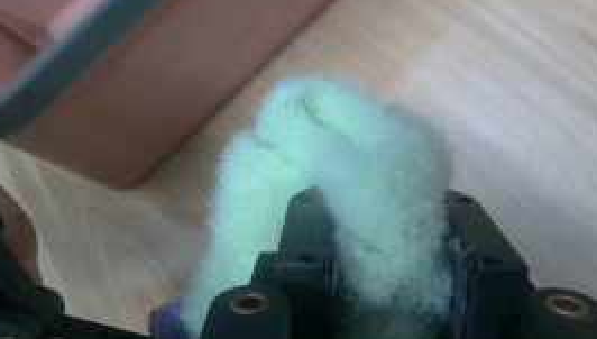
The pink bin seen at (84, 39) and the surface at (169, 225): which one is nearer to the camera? The pink bin seen at (84, 39) is closer to the camera.
